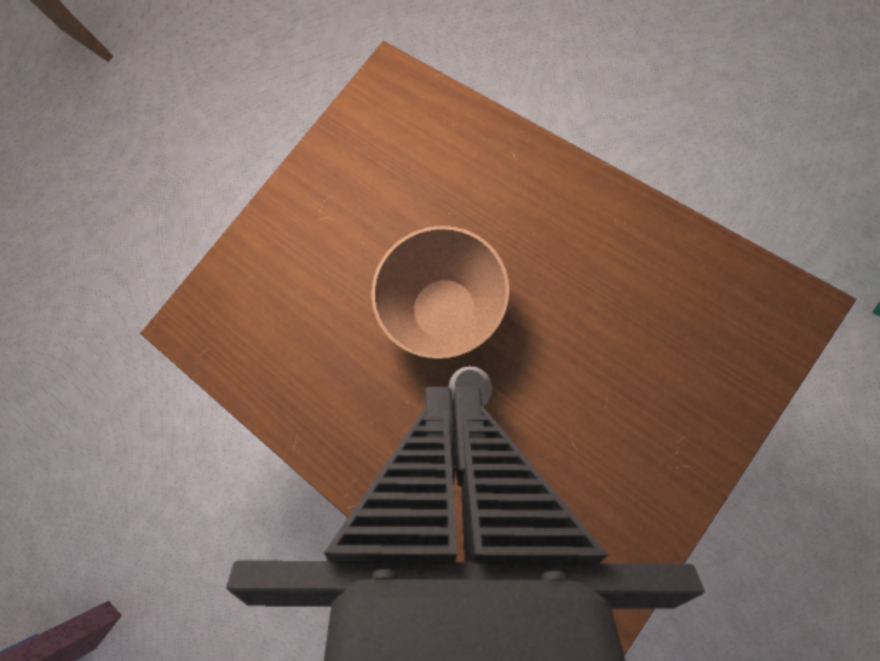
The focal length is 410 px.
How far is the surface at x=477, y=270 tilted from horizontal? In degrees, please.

64 deg.

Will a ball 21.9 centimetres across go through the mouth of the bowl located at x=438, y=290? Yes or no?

No.

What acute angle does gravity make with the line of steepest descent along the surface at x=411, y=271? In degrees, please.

27 deg.

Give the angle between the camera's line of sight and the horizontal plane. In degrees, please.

76 deg.

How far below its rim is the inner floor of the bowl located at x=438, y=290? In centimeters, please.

8.0 centimetres.

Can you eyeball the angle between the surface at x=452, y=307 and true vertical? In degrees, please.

90 deg.

